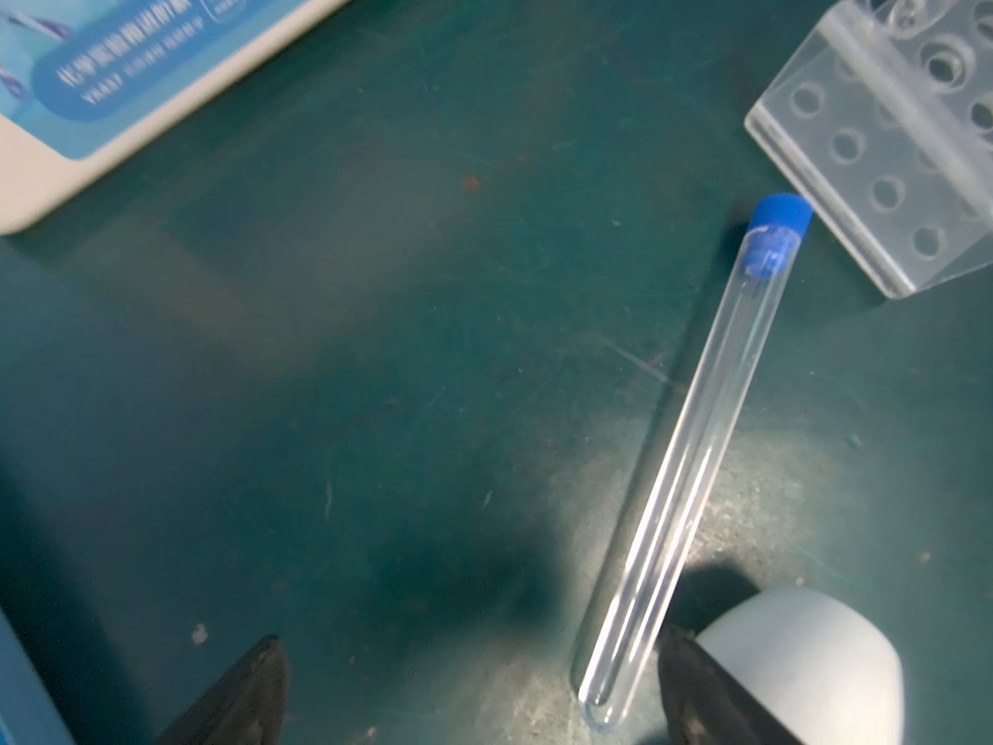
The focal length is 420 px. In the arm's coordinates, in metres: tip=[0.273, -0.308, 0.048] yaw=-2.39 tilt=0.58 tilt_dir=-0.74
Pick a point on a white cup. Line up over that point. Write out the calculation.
White cup: pixel (803, 665)
Going straight down, the gripper lands at: (468, 597)
Error right in the image ≈ 0.079 m
Error up in the image ≈ -0.004 m
Image right, in the arm's axes = (cos(yaw), sin(yaw)) = (cos(-2.39), sin(-2.39)) = (-0.731, -0.683)
Image up, in the arm's axes = (-sin(yaw), cos(yaw)) = (0.683, -0.731)
Move = error right · image right + error up · image up = 0.079 · (-0.731, -0.683) + (-0.004) · (0.683, -0.731) = (-0.060, -0.051) m
Target = tip + move = (0.273, -0.308) + (-0.060, -0.051) = (0.213, -0.359) m
Distance to move = √((-0.060)² + (-0.051)²) = 0.079 m
Lined up before moving (within 0.02 m)? 0.079 ≥ 0.02, so no
